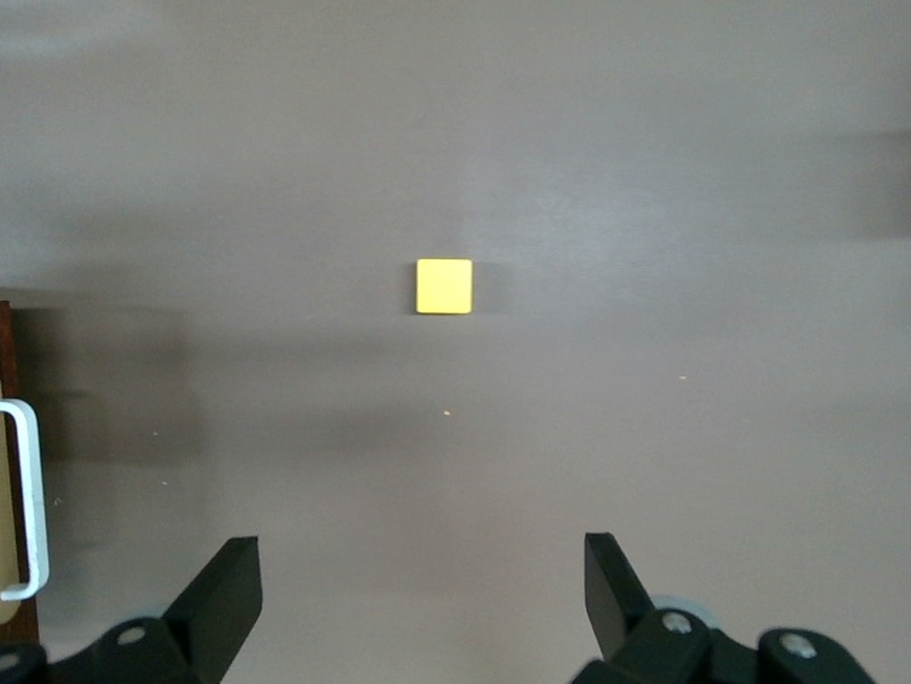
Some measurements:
### Determine whether the gripper is lined up with the yellow block to a tolerance of 3.2 centimetres.
No.

### Please find the distance between the white handle and the gripper's fingertips. Report lengths in centimetres. Leave out the unit.
43.3

### How far must the end effector move forward until its tips are level with the yellow block? Report lengths in centimetres. Leave out the unit.
35.7

